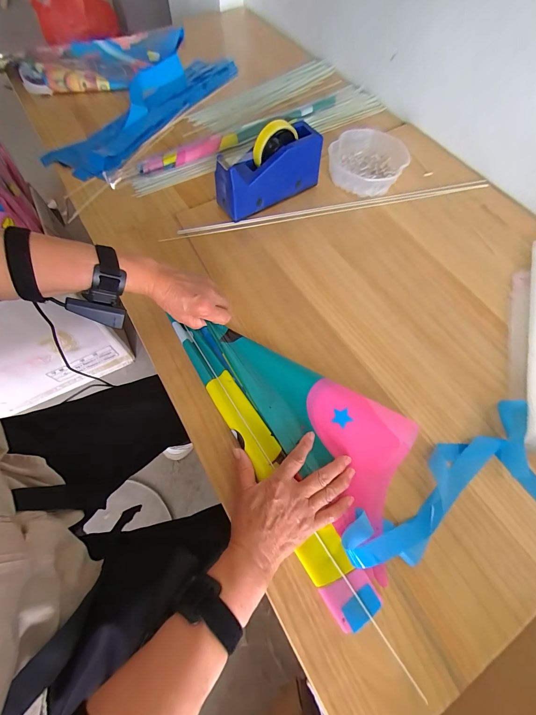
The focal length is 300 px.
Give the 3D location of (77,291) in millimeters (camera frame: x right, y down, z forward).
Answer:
(-233, -81, 367)

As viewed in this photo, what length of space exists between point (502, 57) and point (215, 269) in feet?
3.191

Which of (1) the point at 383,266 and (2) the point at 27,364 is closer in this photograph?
(1) the point at 383,266

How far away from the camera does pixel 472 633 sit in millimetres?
322

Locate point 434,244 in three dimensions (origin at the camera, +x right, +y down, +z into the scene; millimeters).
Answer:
(309, -208, 554)

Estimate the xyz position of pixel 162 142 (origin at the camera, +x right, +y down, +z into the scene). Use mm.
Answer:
(-249, -506, 703)

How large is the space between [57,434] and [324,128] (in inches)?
33.95

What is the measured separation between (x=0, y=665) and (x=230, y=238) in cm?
57.2

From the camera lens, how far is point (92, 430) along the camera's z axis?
0.425 m

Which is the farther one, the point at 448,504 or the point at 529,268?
the point at 529,268

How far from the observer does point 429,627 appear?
327 mm

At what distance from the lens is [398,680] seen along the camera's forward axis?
0.998 ft

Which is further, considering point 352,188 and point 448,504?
point 352,188

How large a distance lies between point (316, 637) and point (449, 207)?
73.5 centimetres

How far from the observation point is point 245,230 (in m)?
0.579

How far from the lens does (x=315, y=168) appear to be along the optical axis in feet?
1.917

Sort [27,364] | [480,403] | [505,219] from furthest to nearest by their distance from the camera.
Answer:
[27,364] → [505,219] → [480,403]

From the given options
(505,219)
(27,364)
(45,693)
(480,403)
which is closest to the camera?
(45,693)

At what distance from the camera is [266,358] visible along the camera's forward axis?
1.455ft

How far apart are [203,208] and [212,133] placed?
0.857 feet

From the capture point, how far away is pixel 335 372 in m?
0.455

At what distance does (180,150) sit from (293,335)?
0.503 metres

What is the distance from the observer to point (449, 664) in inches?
12.26
